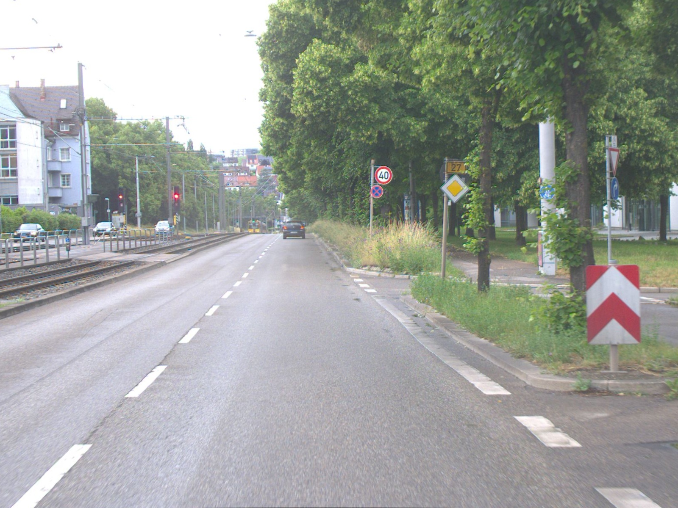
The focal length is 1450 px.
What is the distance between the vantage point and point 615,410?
38.6 ft

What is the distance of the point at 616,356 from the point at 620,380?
0.94m

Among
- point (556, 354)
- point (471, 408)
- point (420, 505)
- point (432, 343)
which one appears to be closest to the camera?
point (420, 505)

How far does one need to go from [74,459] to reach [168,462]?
2.08ft

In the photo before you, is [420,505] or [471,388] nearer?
[420,505]

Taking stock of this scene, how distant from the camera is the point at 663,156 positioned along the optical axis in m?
50.9

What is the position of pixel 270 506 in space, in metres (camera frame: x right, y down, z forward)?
(-0.36, 1.34, 7.73)

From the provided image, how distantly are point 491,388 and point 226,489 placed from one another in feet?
17.8

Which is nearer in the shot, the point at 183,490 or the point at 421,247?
the point at 183,490

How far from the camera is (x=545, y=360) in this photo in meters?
15.1

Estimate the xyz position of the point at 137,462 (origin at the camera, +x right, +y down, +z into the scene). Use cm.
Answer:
(-126, 129, 903)

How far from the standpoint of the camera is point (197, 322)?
21.6m

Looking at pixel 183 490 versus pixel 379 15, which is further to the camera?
pixel 379 15

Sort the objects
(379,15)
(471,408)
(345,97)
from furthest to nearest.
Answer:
1. (345,97)
2. (379,15)
3. (471,408)

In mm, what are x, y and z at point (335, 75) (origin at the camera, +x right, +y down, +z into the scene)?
(-114, -6130, 50003)

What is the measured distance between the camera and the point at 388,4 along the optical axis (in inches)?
1135

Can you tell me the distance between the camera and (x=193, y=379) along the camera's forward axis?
1409 cm

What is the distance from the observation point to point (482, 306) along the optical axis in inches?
803

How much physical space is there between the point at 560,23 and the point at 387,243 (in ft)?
91.5

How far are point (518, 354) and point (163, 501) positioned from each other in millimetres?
8634

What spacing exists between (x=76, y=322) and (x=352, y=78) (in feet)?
98.9

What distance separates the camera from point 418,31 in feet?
84.6

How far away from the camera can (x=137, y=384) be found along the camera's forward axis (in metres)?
13.4
